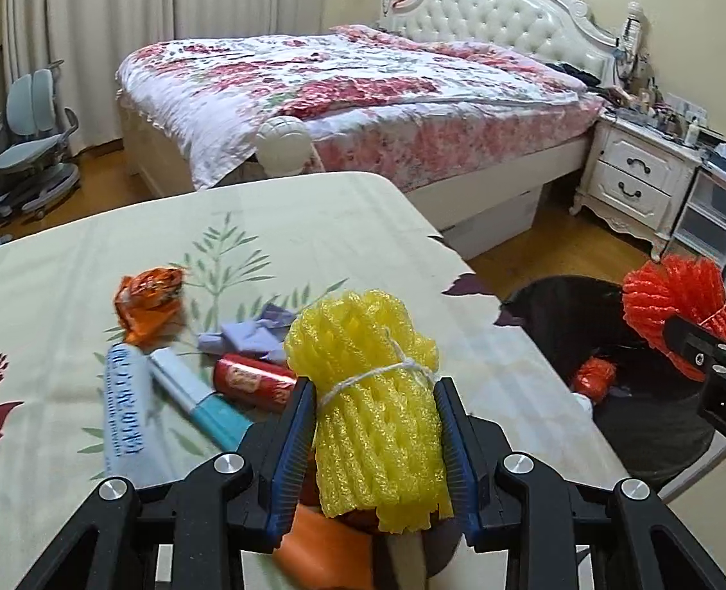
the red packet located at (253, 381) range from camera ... 19.0 centimetres
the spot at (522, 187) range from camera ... 132.1 centimetres
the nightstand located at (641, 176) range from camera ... 141.2 centimetres
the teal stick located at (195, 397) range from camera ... 19.1 centimetres
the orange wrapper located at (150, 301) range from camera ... 21.5 centimetres
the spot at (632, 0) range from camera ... 128.0 centimetres
